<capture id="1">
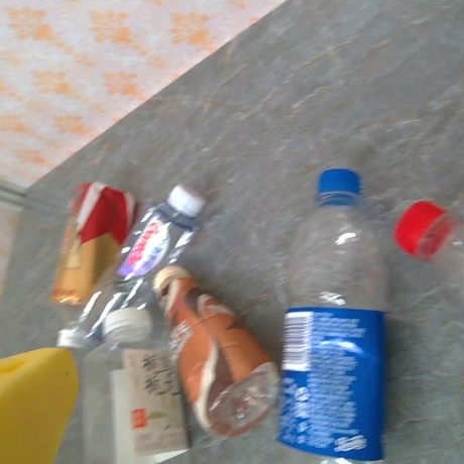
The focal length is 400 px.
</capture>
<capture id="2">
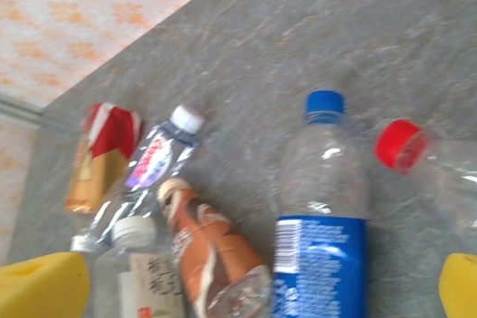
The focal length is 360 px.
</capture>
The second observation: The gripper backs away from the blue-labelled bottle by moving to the left.
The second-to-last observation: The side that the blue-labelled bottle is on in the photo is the right.
